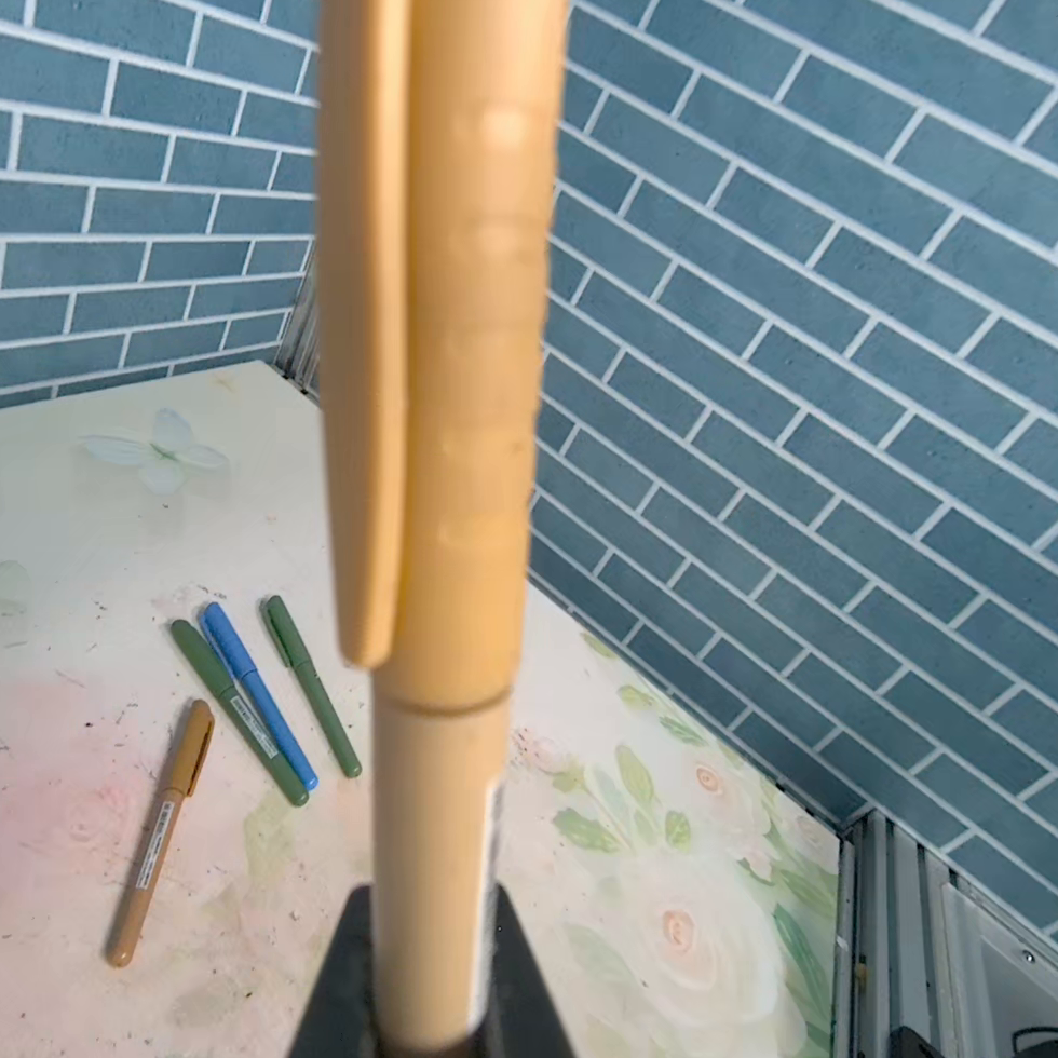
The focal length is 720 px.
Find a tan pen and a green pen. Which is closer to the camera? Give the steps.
Tan pen: pixel (445, 4), depth ≈ 4.5 cm
Green pen: pixel (186, 634), depth ≈ 47.2 cm
Comparison: 4.5 < 47.2
Closer to the camera: tan pen
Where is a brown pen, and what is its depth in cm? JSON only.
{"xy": [193, 742], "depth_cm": 41.4}
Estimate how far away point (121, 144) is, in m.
0.52
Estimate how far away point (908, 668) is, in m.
0.62
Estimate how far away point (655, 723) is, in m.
0.63
